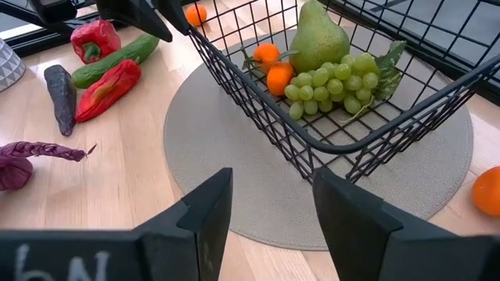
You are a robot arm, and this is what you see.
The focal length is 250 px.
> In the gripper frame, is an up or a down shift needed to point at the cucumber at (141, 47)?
up
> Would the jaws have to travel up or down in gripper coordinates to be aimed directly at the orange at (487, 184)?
down
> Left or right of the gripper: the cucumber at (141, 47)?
left
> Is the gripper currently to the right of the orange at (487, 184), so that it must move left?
no
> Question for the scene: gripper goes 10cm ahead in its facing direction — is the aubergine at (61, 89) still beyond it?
yes
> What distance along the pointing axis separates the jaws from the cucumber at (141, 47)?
36.3cm
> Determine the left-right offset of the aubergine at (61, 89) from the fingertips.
left by 30.2cm
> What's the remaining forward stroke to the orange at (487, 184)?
8.2cm
